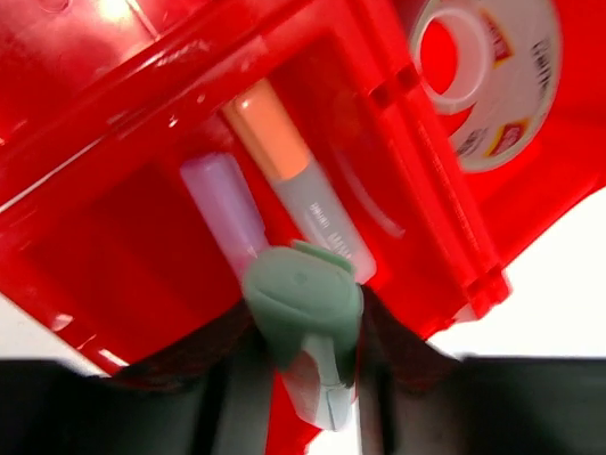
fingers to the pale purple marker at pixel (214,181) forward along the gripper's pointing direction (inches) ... 2
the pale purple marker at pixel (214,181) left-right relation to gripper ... left
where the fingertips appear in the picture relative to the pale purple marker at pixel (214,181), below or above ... below
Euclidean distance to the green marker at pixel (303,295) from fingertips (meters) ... 0.05
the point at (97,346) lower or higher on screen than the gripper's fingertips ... lower
